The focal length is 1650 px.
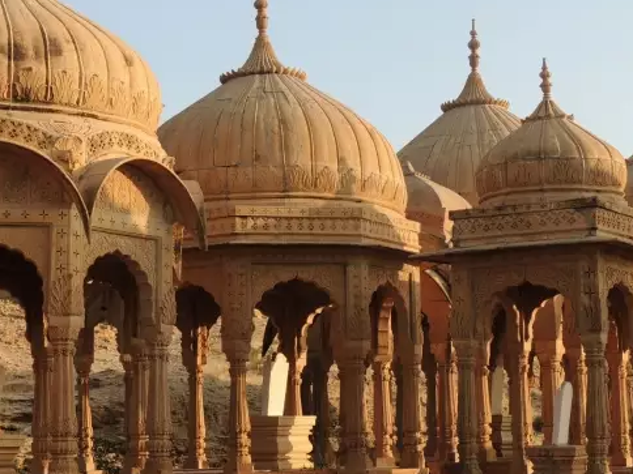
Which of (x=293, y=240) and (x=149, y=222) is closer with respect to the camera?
(x=149, y=222)

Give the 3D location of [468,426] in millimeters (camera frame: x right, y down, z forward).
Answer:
(1727, 2152, 18835)

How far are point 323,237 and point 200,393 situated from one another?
3.31 metres

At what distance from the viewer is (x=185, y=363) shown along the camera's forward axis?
71.9 ft

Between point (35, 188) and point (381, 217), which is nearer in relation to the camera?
point (35, 188)

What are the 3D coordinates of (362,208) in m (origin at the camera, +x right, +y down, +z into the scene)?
(0.56, -0.35, 19.91)

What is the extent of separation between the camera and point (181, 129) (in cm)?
2060

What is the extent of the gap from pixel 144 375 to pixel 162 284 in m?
0.89

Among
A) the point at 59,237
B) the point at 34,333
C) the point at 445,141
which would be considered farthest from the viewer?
the point at 445,141

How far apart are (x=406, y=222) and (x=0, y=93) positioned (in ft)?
23.8

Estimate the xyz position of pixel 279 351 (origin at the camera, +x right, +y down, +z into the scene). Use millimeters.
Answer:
(-514, 1589, 22827)

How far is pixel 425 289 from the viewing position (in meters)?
23.3

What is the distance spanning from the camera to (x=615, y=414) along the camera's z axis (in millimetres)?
23960

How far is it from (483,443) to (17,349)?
1787 centimetres

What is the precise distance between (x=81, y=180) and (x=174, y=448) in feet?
55.0

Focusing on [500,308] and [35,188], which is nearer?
[35,188]

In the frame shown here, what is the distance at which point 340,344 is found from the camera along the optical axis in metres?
19.5

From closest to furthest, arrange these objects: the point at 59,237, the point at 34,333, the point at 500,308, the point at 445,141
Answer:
the point at 59,237 → the point at 34,333 → the point at 500,308 → the point at 445,141

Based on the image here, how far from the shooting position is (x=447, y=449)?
2346cm

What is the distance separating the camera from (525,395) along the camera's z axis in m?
20.7

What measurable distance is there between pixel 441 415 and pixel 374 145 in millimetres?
5343

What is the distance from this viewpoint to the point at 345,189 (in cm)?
2007

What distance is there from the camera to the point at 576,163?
19.0m
